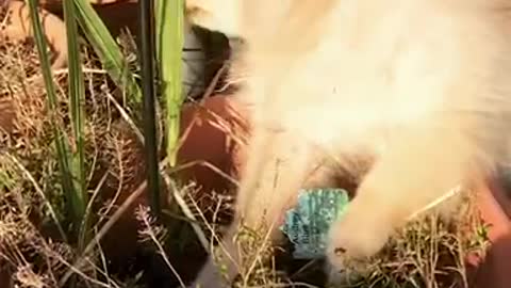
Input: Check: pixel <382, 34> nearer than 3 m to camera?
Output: yep
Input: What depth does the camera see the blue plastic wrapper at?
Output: 1.45 m
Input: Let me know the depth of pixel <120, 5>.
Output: 1.64 m
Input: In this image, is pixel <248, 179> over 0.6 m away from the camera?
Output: yep
